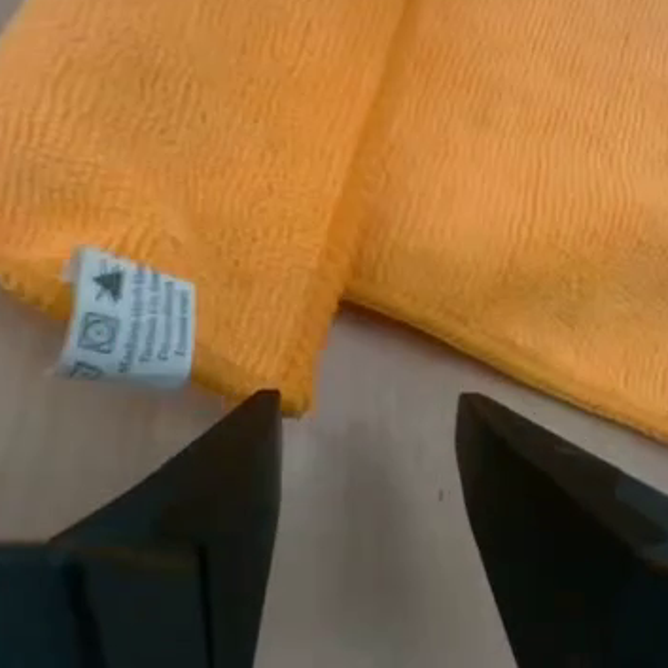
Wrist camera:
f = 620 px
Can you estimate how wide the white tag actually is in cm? About 2.0 cm, judging by the image.
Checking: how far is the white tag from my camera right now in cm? It's about 10.6 cm away.
